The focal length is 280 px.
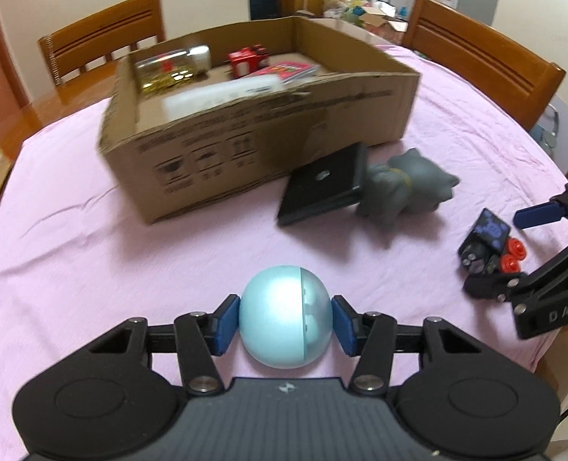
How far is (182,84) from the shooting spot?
301mm

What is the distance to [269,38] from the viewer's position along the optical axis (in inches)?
12.98

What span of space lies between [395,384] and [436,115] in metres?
0.298

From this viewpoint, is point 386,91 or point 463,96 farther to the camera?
point 463,96

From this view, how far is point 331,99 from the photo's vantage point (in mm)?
175

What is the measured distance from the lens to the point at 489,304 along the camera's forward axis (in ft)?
0.513

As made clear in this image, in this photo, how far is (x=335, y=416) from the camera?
0.047 meters

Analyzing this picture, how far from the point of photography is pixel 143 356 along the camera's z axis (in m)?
0.071

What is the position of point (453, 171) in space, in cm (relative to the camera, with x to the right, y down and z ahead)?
(16.3, -5.7, 23.0)

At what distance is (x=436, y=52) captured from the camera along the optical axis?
0.461 m

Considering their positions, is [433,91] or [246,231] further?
[433,91]

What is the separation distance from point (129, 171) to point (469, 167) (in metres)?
0.295

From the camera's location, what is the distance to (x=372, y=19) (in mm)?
2289

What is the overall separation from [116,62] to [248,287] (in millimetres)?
591

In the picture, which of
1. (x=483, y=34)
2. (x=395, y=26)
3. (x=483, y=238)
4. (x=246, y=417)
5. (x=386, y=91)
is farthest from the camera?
(x=395, y=26)

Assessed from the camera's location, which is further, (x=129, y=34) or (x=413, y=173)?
(x=129, y=34)

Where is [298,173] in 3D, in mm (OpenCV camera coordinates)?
(11, -42, 204)

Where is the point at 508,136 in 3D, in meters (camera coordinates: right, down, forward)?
(0.303, -0.128, 0.273)

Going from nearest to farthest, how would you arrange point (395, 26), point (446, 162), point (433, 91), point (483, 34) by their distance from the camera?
1. point (446, 162)
2. point (433, 91)
3. point (483, 34)
4. point (395, 26)

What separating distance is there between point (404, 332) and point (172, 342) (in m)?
0.085

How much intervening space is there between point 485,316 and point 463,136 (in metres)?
0.213

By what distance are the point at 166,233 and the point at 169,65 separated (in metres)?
0.221

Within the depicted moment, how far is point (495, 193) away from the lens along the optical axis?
216 millimetres
